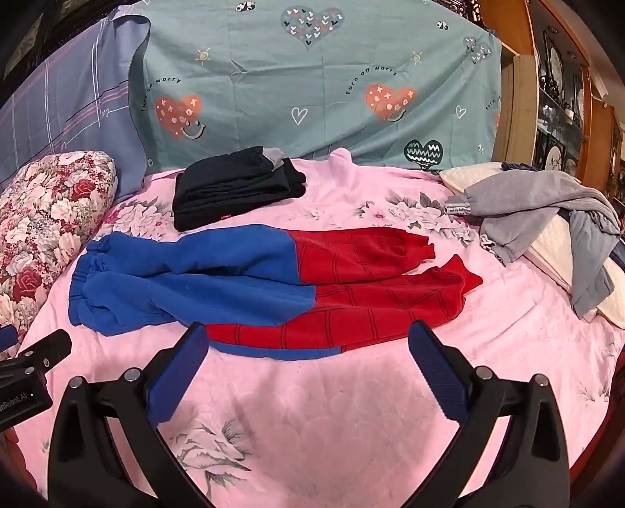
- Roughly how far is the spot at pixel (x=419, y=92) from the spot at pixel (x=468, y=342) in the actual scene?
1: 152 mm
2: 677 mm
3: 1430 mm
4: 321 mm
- 2
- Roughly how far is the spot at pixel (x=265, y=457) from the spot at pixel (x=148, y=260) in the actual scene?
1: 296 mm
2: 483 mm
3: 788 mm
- 1
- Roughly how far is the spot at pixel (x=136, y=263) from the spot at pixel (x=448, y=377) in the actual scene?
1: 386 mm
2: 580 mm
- 1
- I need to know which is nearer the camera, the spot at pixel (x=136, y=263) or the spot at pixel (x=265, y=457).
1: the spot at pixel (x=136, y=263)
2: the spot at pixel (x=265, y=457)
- 2
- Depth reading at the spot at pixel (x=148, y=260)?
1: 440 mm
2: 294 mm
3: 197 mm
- 2
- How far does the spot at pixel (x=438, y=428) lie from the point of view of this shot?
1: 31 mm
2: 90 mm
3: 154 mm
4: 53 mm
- 3
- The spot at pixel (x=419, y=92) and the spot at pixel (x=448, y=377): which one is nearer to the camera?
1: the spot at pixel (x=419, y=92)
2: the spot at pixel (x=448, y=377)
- 2
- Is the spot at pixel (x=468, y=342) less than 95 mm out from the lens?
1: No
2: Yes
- 1
